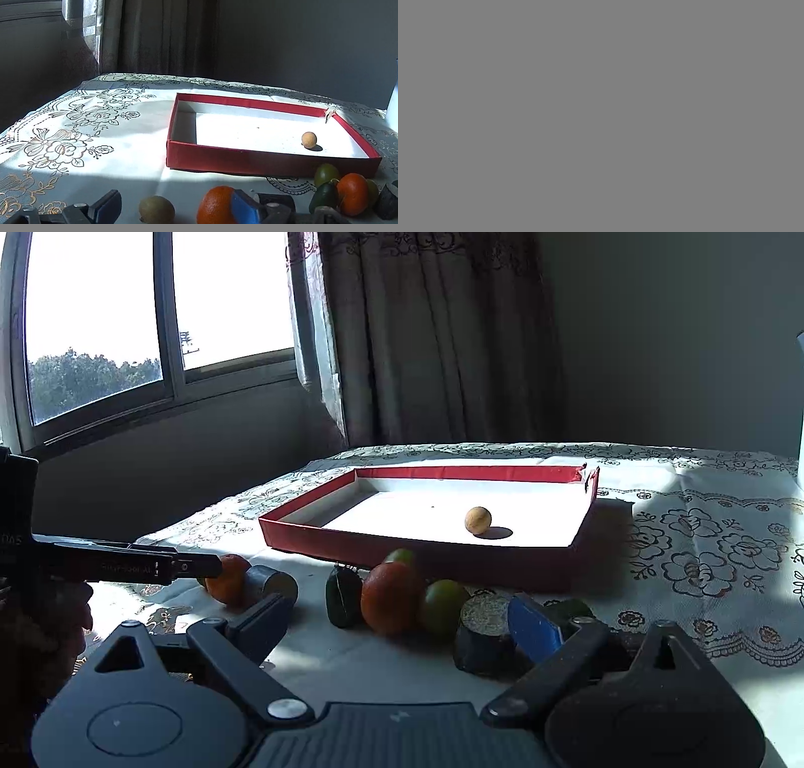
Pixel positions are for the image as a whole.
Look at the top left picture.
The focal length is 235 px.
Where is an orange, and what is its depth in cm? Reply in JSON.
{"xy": [216, 213], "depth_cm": 16.0}
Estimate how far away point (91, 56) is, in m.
0.687
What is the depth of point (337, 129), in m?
0.372
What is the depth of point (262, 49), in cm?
122.5
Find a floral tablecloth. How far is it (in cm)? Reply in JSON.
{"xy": [64, 145], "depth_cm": 28.7}
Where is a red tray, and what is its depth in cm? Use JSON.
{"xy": [246, 159], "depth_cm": 24.7}
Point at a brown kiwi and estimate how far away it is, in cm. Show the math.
Pixel: (157, 212)
Endpoints: (140, 201), (172, 222)
Apparent span = sqrt((172 - 140)^2 + (222 - 201)^2) = 38 px
Actual span: about 3.1 cm
Distance from the camera = focal length * actual span / apparent span = 235 * 3.1 / 38 = 19.2 cm
